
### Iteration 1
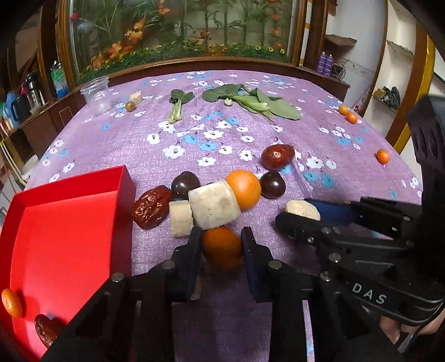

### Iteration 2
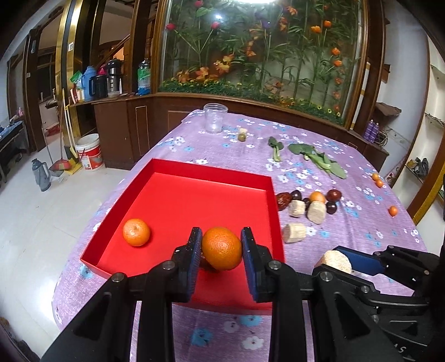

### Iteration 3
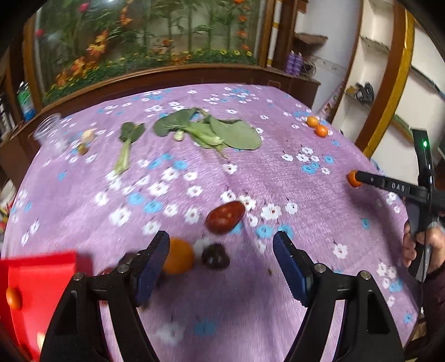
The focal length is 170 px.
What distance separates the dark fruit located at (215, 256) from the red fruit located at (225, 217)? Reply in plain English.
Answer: The direct distance between the dark fruit located at (215, 256) and the red fruit located at (225, 217) works out to 0.041 m.
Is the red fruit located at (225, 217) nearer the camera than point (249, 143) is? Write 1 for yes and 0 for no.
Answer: 1
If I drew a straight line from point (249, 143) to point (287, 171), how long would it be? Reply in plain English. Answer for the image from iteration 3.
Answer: A string stretched from point (249, 143) to point (287, 171) would measure 0.089 m.
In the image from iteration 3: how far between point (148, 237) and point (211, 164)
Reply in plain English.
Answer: The real-world distance between point (148, 237) and point (211, 164) is approximately 0.138 m.
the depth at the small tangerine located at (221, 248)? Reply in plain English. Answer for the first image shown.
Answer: The small tangerine located at (221, 248) lies at roughly 0.105 m from the camera.
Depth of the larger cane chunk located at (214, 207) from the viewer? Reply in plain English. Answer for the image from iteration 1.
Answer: From the lens, the larger cane chunk located at (214, 207) is about 0.111 m away.
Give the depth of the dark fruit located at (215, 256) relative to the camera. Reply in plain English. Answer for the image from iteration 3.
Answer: From where the picture was taken, the dark fruit located at (215, 256) is about 0.150 m away.
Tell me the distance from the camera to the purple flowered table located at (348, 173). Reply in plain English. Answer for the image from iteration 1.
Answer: The camera sees the purple flowered table located at (348, 173) at a depth of 0.204 m.
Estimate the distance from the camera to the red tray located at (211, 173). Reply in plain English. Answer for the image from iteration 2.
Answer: The distance between the lens and the red tray located at (211, 173) is 0.320 m.
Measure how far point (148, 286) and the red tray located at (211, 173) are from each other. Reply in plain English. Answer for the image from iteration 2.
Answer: The segment joining point (148, 286) and the red tray located at (211, 173) has a length of 0.268 m.
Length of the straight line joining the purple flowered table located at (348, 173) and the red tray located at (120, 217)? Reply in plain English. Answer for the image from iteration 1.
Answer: The purple flowered table located at (348, 173) and the red tray located at (120, 217) sit about 0.286 m from each other.
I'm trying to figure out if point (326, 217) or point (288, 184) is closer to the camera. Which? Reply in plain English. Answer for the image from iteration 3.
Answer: Of point (326, 217) and point (288, 184), the one in front from the camera's view is point (326, 217).
